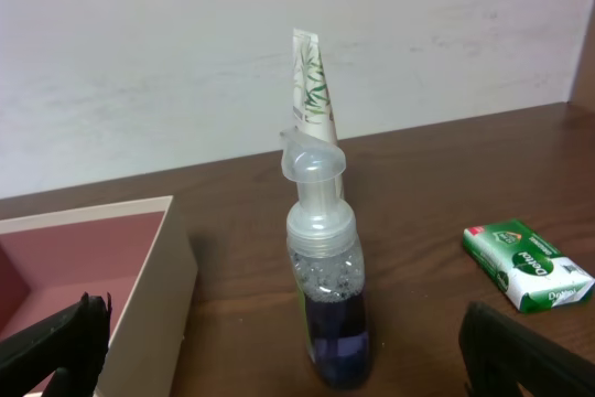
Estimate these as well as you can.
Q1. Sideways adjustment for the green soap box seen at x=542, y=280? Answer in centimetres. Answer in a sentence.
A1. The lateral shift required before the jaws line up with the green soap box seen at x=542, y=280 is 19.8 centimetres to the right.

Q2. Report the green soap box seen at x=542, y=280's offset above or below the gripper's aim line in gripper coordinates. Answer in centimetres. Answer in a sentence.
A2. The gripper's vertical error to the green soap box seen at x=542, y=280, expressed in its own frame, is 10.0 centimetres down.

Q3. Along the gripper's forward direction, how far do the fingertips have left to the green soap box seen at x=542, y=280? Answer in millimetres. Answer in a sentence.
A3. Along the gripper's pointing direction, the green soap box seen at x=542, y=280 lies ahead of the fingertips by 151 millimetres.

